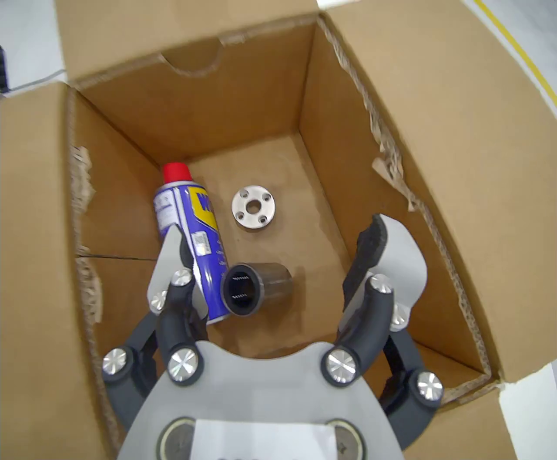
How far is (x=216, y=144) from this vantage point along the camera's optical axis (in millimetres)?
298

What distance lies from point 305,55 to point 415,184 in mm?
176

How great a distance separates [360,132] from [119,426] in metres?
0.264

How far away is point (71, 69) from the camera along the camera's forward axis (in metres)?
0.161

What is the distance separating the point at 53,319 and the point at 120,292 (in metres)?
0.040

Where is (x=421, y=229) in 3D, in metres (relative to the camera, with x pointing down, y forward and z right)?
(0.004, 0.140, 0.105)

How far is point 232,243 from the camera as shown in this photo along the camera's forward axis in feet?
0.924

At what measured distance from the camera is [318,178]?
0.974 feet

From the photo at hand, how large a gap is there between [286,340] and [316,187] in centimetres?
20.4

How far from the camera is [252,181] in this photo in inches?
11.78

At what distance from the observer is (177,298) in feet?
0.257

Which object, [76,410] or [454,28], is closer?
[76,410]

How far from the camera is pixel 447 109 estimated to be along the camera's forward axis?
0.440ft

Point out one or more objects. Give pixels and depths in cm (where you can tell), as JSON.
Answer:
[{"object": "dark metal cylinder", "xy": [255, 294]}, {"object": "red cap", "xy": [176, 172], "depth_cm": 24.9}, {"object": "round metal flange", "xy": [253, 208], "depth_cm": 27.8}]

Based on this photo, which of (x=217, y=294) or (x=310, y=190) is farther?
(x=310, y=190)

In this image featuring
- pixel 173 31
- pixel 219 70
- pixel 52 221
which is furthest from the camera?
pixel 219 70

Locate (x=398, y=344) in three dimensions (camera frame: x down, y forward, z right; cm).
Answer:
(4.3, 7.2, 4.6)

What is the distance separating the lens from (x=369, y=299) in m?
0.072
